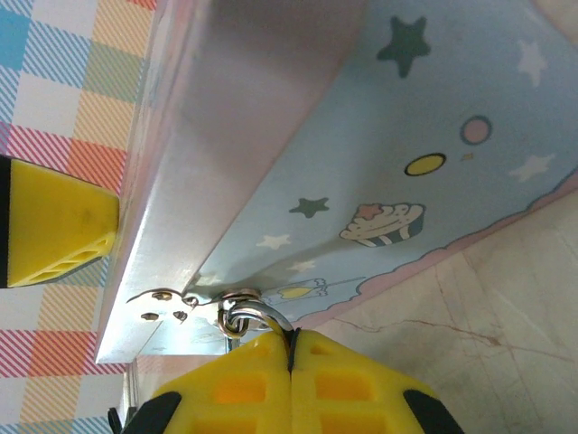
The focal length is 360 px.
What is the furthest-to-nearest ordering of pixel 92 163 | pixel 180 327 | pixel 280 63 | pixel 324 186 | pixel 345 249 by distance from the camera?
pixel 92 163, pixel 180 327, pixel 345 249, pixel 324 186, pixel 280 63

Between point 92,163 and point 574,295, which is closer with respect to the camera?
point 574,295

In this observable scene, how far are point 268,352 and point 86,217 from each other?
0.367 feet

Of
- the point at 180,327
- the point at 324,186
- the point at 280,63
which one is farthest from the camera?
the point at 180,327

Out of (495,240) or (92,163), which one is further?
(92,163)

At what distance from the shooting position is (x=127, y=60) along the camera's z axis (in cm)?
64.3

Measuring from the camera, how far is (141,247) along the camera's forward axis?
0.07 meters

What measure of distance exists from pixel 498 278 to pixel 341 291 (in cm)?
4.2

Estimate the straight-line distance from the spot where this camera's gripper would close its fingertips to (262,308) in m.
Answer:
0.01

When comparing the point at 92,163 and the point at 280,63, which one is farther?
the point at 92,163

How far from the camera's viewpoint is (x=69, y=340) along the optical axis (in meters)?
0.66

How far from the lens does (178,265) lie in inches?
3.19

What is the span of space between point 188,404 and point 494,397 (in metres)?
0.06

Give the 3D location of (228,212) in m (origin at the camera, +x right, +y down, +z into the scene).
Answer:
(-0.010, -0.001, 0.066)

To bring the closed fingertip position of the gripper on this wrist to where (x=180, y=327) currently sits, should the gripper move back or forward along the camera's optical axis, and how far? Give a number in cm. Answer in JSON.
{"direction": "forward", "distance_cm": 2.6}

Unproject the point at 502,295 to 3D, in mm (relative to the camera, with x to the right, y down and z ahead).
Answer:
(47, 17, 77)

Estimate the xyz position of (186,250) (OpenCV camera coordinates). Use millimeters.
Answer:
(-21, 7, 76)

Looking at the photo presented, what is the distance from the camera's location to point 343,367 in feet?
0.24

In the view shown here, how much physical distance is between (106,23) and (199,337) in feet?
2.25

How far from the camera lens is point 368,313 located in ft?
0.37

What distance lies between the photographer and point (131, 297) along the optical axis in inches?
3.68

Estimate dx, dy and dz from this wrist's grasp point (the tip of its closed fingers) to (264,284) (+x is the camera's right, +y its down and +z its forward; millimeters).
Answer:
(-7, -17, 2)

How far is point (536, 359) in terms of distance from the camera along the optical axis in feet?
0.23

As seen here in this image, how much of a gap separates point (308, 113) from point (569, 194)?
5.7 cm

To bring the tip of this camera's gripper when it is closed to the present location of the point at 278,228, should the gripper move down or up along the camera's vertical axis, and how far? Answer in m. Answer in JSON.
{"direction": "up", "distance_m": 0.033}

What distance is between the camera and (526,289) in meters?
0.07

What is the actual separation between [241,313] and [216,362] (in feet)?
0.07
